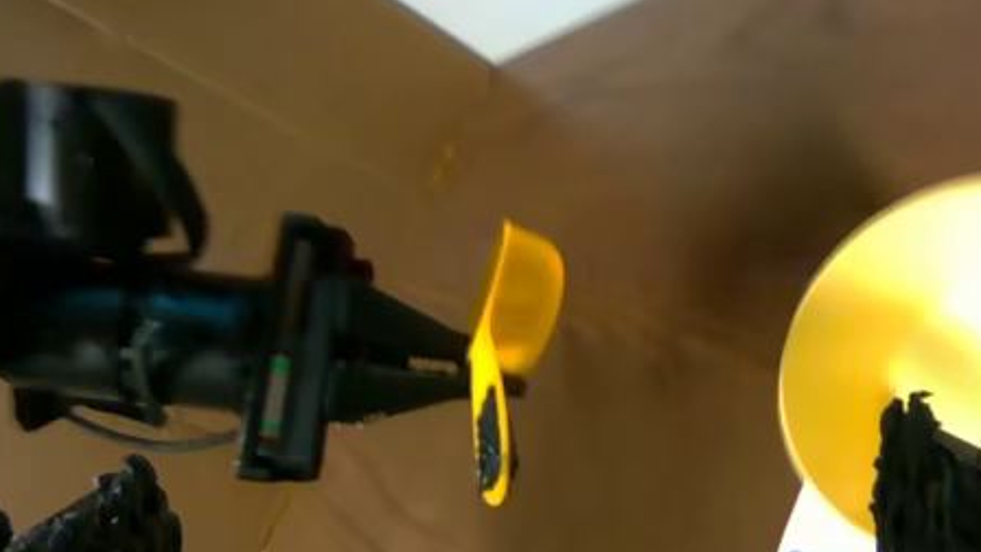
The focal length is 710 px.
Operator: After a 3 in push forward along its pointing axis, is the end effector still shy of the yellow scoop at (520, 305)? Reply YES or NO.
Robot: YES.
Operator: So if I just push forward from here, do I pass within 1 in of the yellow scoop at (520, 305)? Reply YES or NO.
Robot: NO.
